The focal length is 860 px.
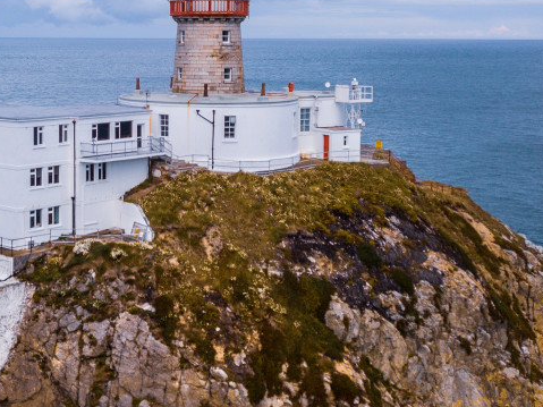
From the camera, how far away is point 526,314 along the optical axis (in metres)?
51.0

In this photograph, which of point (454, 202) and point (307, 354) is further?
point (454, 202)

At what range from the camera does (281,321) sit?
40691mm

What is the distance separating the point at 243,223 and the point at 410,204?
1104 centimetres

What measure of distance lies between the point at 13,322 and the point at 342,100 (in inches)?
1123

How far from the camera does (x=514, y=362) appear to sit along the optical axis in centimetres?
4652

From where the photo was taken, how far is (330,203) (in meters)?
47.8

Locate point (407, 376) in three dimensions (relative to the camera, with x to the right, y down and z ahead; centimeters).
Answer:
(624, 803, 4276)

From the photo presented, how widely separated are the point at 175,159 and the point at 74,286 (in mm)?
13538

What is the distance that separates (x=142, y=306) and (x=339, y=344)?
9313mm

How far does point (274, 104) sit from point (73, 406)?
869 inches

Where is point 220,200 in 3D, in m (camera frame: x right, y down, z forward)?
(-2.75, -0.19, 46.16)

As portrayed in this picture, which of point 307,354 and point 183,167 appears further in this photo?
point 183,167

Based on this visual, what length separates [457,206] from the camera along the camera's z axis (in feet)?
182

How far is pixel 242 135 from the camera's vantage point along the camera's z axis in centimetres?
5200

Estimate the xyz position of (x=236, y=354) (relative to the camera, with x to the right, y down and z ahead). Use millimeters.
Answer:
(-1622, 6567, 38943)

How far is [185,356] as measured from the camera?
38526 millimetres

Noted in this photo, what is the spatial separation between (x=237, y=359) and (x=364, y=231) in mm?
11649

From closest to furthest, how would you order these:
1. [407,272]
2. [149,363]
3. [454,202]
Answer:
[149,363] → [407,272] → [454,202]

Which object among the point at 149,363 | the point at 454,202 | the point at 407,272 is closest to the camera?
the point at 149,363

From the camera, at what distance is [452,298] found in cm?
4628

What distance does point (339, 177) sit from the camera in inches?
2000
